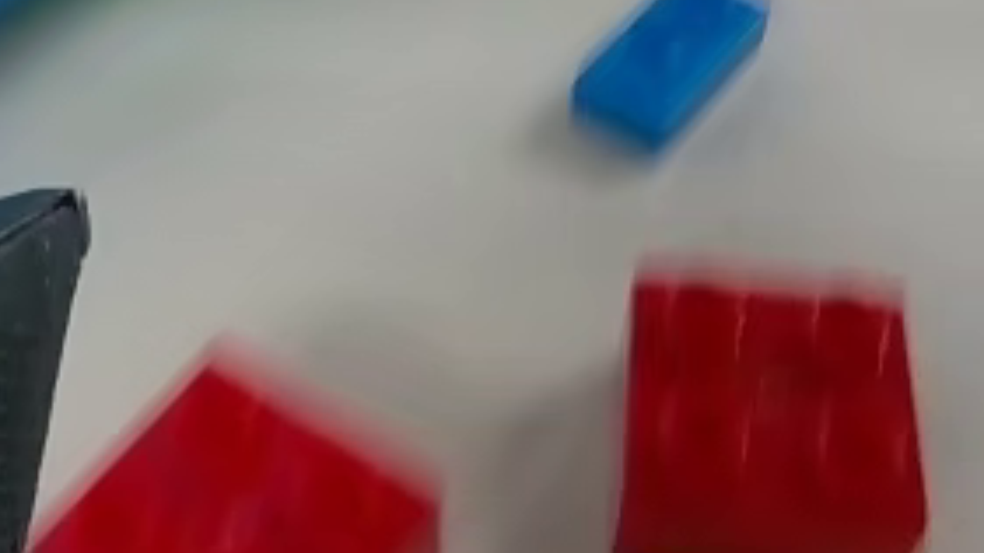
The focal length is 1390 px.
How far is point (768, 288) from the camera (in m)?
0.159
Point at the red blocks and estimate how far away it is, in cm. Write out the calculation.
Position in the image: (775, 425)
Edges: (620, 432), (920, 452)
Span in the image = sqrt((920 - 620)^2 + (452 - 432)^2) = 301 px
Actual span ≈ 3.1 cm
Depth = focal length * actual span / span in the image = 1390 * 3.1 / 301 = 14.3 cm
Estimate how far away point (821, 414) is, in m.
0.147
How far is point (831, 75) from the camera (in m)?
0.203
